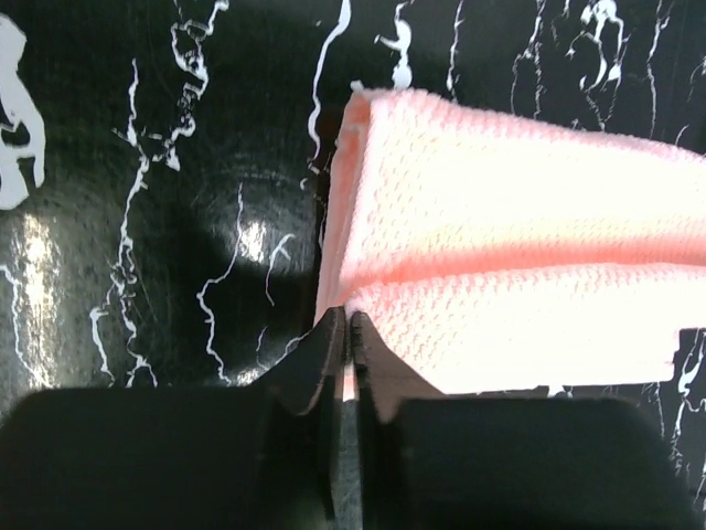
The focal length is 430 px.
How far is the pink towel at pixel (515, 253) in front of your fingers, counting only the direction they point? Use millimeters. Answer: 45 mm
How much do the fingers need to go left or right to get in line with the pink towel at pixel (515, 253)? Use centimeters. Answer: 7.2 cm right
